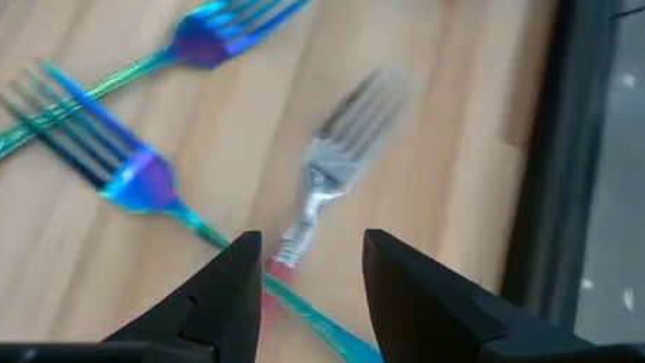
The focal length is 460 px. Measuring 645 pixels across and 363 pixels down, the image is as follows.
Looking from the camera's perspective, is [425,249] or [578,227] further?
[578,227]

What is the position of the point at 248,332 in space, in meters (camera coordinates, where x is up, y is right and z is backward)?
(-0.027, -0.014, -0.083)

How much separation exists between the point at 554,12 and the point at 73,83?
0.862ft

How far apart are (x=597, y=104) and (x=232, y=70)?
20.2 cm

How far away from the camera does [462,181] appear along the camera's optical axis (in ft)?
0.779

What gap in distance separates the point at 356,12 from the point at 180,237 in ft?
0.443

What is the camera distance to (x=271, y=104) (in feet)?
0.655

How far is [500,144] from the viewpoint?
251 mm

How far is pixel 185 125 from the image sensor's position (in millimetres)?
183

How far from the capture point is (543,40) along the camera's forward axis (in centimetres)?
27.4

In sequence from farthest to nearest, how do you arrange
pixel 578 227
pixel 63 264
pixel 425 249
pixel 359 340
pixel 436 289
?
pixel 578 227
pixel 425 249
pixel 359 340
pixel 63 264
pixel 436 289

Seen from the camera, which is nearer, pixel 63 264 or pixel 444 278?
pixel 444 278

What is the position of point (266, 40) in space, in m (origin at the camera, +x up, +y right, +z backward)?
(0.063, -0.025, -0.202)

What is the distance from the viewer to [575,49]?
0.858 ft

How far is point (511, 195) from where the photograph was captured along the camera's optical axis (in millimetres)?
249

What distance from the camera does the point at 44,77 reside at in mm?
163

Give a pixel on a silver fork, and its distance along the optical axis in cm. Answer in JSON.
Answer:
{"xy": [328, 172], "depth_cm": 20.6}

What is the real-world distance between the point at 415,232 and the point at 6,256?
16.9 centimetres
